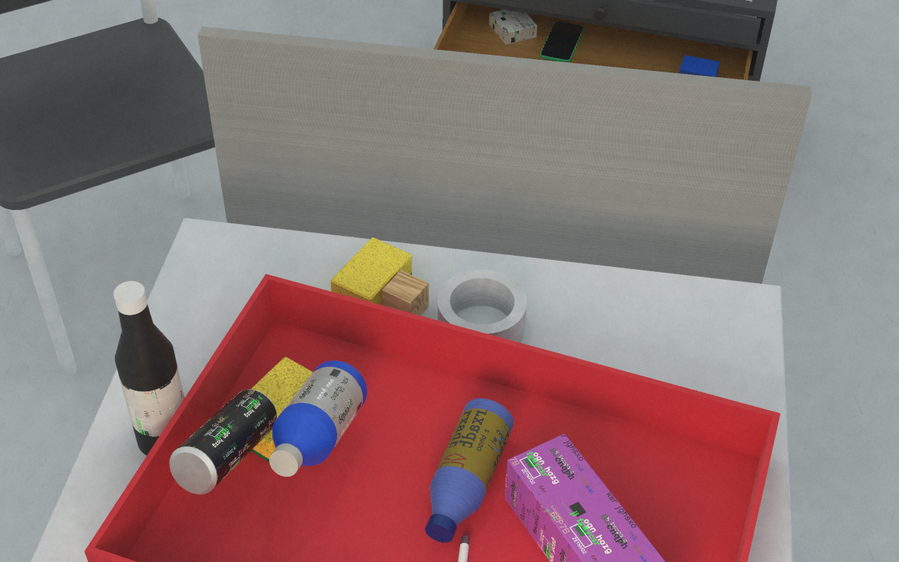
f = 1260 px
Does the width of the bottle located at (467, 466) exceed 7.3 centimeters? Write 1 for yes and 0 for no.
0
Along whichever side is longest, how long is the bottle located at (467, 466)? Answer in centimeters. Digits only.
17
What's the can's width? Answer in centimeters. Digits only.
5
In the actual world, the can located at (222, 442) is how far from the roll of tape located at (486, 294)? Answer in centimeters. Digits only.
42
